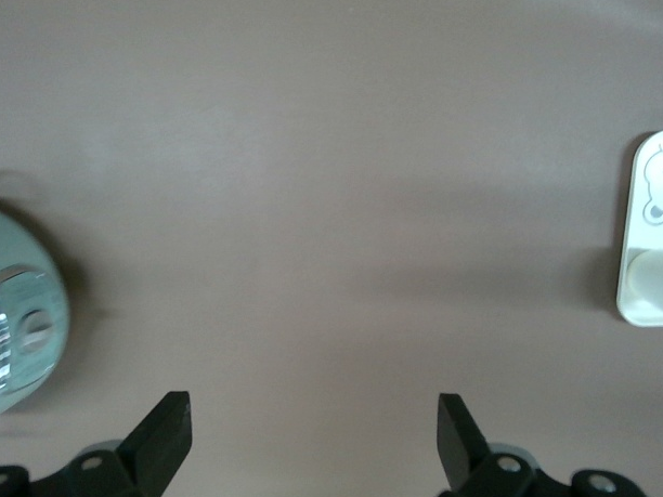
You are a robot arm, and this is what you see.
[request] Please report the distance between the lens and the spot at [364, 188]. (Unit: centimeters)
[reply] 46.4 cm
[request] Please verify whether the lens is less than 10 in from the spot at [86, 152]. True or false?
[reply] False
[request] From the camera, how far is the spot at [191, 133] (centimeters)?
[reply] 45.5 cm
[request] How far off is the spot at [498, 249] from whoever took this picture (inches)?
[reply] 18.7 in
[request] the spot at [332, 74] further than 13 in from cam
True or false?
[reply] True
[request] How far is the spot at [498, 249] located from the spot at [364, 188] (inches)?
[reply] 6.7 in
